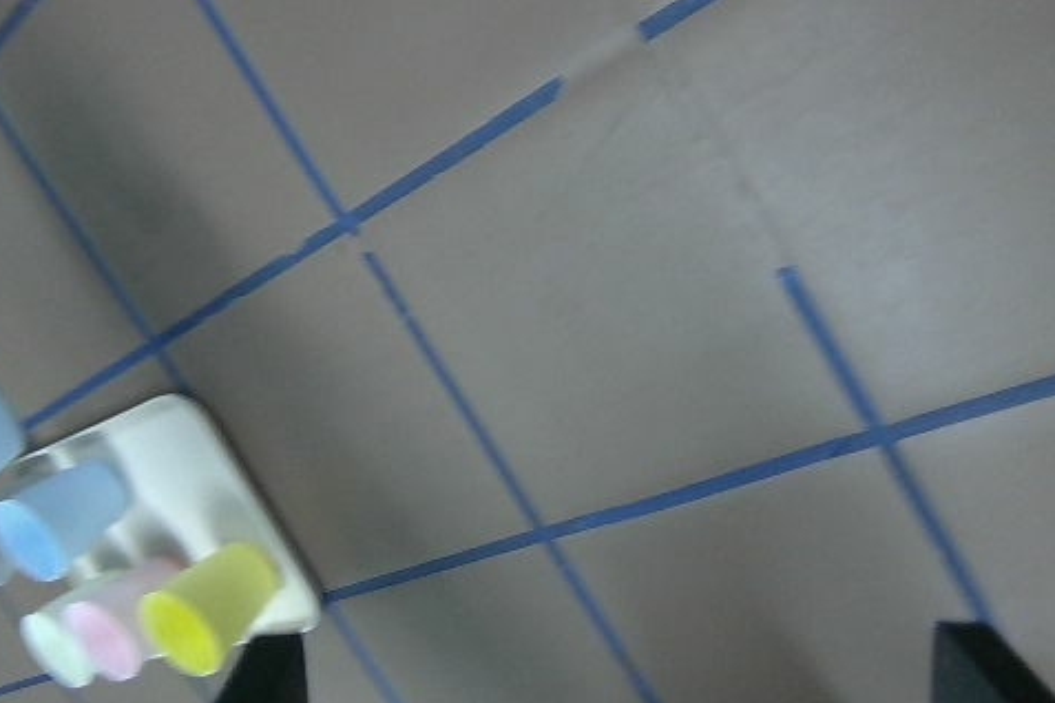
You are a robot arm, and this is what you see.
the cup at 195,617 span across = 66 mm
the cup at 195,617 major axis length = 106 mm
